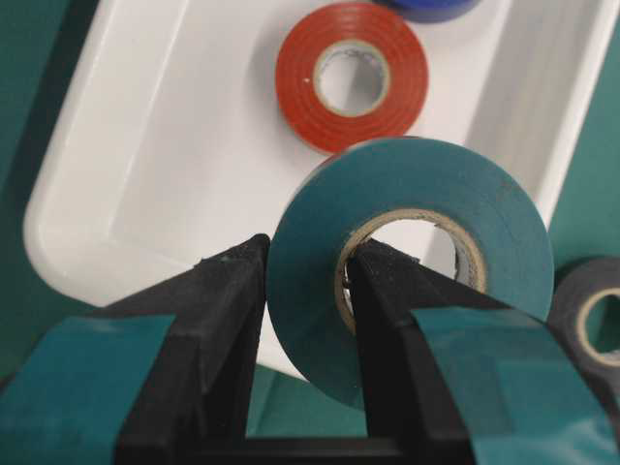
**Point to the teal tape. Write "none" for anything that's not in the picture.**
column 409, row 178

